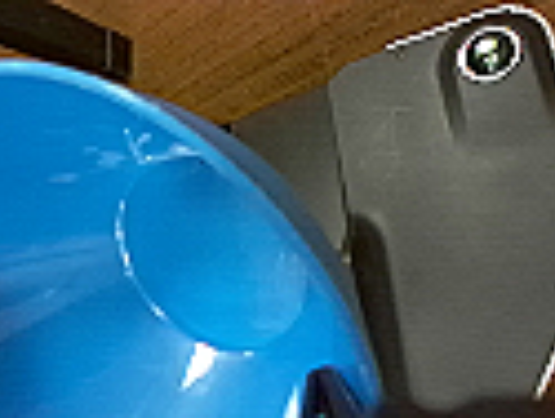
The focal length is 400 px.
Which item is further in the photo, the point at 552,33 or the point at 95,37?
the point at 95,37

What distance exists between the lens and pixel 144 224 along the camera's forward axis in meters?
0.18

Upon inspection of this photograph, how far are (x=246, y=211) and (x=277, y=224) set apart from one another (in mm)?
64

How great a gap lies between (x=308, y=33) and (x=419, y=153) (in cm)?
38.2

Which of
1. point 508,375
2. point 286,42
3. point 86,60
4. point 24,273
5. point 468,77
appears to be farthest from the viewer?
point 86,60

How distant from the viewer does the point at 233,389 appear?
16.9 centimetres

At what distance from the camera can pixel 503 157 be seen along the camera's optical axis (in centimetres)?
39.0

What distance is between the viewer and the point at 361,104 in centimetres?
47.1

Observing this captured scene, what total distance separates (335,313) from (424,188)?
359 mm

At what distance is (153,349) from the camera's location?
18.0cm

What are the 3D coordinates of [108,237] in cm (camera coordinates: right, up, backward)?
(-7.5, -1.3, -17.9)

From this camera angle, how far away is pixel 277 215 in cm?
9.2

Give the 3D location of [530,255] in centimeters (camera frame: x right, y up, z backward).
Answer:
(23.1, -4.3, -36.6)

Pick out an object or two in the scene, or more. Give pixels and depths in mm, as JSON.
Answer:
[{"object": "blue bowl", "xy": [130, 246], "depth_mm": 181}]

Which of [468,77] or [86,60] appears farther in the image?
[86,60]

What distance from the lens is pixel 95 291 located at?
17.7cm

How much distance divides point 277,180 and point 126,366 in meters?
0.12

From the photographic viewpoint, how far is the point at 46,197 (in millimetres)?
159
